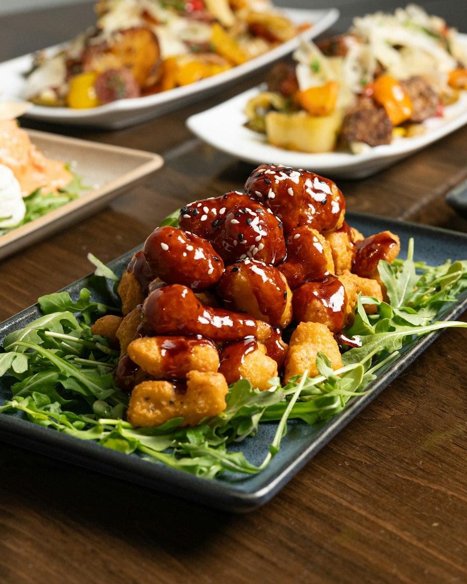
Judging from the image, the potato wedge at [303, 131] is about 5.1 cm long.
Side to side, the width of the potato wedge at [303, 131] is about 2.8 cm.
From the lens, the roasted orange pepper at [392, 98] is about 77.7 cm away.
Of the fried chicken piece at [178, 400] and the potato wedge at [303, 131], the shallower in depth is the fried chicken piece.
